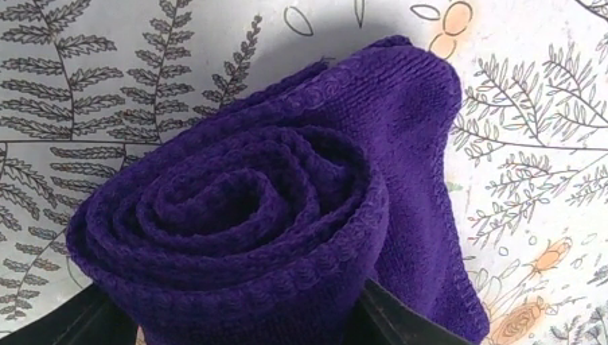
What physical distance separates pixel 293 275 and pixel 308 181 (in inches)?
0.82

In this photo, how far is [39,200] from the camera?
123 mm

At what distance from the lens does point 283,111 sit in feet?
0.42

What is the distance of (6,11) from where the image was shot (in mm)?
102

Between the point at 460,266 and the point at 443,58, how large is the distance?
75 millimetres

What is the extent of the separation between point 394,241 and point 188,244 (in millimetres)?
74

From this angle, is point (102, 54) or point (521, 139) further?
point (521, 139)

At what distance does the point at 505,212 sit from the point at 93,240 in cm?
16.0

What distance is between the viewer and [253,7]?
127 millimetres

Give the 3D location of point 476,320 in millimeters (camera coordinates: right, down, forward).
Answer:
(62, 54, 215)

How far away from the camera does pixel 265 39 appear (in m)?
0.13

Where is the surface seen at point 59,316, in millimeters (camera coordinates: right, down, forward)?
(-44, 26, 100)

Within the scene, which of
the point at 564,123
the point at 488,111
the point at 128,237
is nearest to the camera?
the point at 128,237

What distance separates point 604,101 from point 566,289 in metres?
0.10

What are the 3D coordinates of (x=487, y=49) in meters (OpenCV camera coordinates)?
(0.051, -0.035, 0.171)

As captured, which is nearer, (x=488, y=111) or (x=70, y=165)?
(x=70, y=165)

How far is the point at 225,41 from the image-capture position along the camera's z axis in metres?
0.13

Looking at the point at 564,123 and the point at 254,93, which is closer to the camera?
the point at 254,93

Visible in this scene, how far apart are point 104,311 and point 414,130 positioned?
91 mm

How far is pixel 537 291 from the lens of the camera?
265 millimetres

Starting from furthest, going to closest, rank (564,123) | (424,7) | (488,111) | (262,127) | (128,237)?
(564,123)
(488,111)
(424,7)
(262,127)
(128,237)

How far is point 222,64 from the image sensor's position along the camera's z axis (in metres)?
0.13

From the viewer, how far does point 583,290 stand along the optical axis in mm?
288
